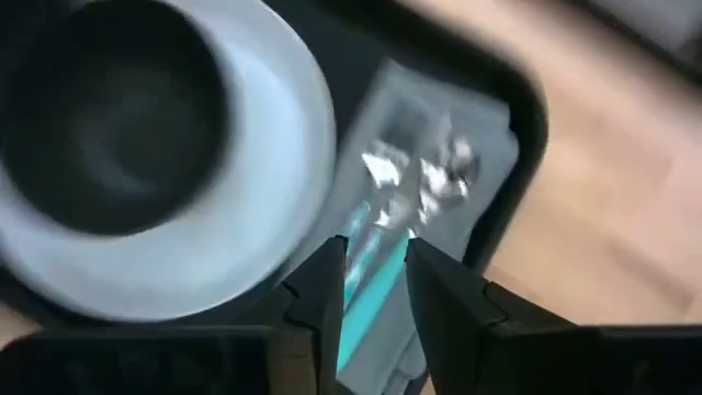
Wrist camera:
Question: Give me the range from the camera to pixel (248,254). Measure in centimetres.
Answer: About 27.0 cm.

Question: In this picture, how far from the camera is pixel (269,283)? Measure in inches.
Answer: About 10.5 in.

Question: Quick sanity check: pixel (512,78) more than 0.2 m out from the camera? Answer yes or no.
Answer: Yes.

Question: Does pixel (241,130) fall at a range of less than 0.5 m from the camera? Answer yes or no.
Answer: Yes.

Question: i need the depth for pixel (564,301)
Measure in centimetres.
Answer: About 27.6 cm.

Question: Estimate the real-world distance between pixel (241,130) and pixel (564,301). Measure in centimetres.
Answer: About 28.4 cm.

